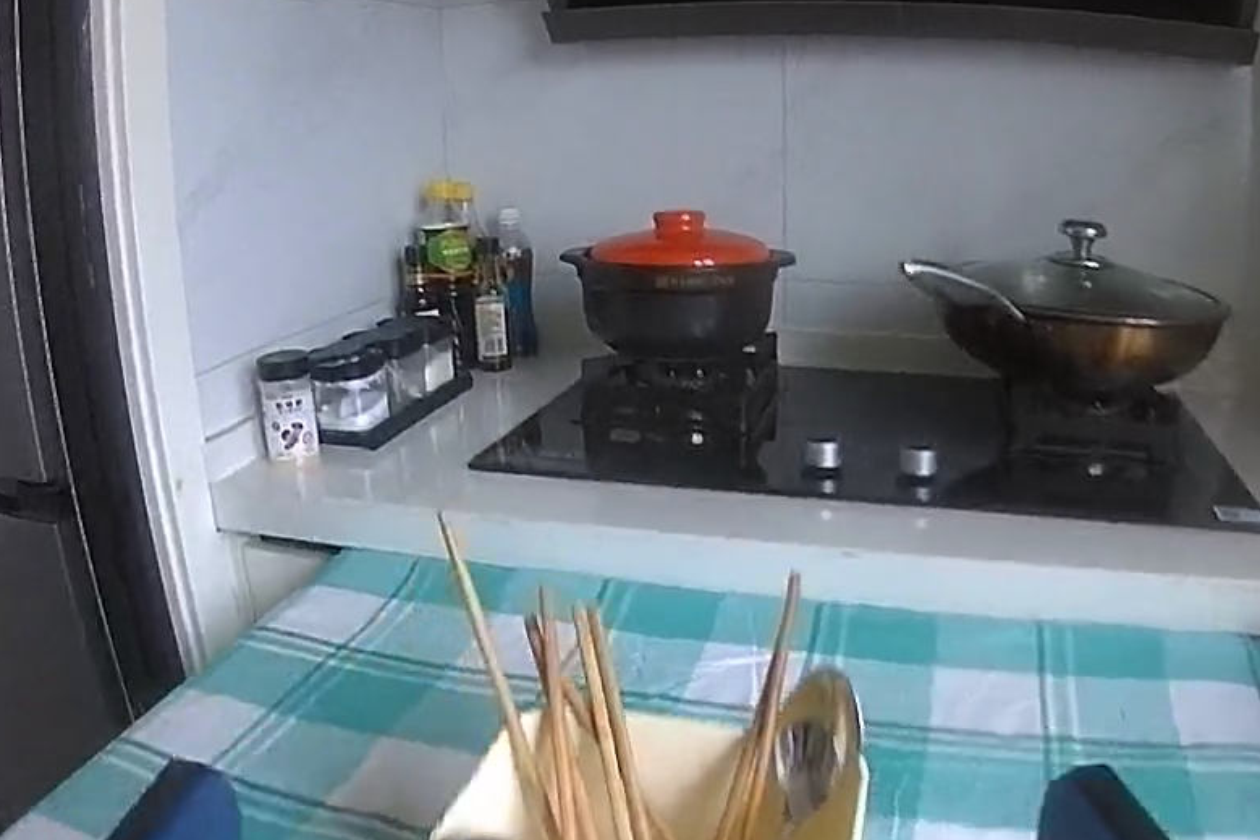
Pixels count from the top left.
[INFO] the red-lidded pot @ [683, 287] camera depth: 99.2 centimetres
[INFO] the red-lidded pot @ [683, 287] width across: 20.3 centimetres
